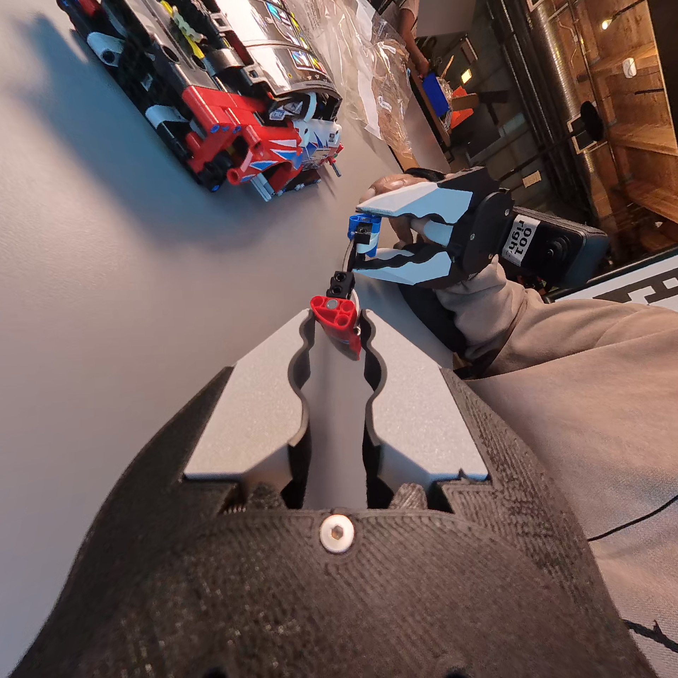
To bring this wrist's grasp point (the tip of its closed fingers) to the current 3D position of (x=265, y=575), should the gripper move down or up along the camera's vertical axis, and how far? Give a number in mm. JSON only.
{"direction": "down", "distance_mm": 52}

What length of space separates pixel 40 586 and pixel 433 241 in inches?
11.97

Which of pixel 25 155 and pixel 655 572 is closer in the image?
pixel 25 155

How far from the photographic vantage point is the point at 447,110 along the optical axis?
2276 millimetres

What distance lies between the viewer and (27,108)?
11.2 centimetres

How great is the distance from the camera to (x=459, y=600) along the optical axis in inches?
1.68

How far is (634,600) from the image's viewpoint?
0.564 ft

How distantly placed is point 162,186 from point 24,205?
0.060 meters

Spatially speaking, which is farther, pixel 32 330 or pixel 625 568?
pixel 625 568

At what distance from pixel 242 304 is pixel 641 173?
23.571ft

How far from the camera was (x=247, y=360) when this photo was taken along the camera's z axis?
0.321ft

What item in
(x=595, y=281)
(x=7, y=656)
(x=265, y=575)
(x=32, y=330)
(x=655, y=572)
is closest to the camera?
(x=265, y=575)

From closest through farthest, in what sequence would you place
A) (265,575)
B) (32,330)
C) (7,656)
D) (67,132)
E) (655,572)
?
(265,575) → (7,656) → (32,330) → (67,132) → (655,572)

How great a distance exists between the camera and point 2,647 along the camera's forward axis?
67 millimetres

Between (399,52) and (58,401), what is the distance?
2.414 ft

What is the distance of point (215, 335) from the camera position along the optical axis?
0.140 metres

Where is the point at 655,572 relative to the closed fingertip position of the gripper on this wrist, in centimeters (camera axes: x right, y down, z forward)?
(19.6, 15.9, 2.3)

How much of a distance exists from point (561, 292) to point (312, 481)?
2.711ft

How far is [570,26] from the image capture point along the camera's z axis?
4291 millimetres

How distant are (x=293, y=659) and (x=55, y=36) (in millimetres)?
241

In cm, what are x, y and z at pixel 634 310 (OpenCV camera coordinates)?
(35.5, -3.5, 34.1)

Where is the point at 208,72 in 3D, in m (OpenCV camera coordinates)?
(-0.062, -0.126, 0.135)

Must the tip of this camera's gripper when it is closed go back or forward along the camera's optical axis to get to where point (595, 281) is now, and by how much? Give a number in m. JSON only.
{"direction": "forward", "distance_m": 0.528}

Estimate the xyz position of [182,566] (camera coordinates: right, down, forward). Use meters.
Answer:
(-0.025, 0.037, 0.046)

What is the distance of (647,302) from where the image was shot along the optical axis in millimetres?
610

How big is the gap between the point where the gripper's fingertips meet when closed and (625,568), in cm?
24.7
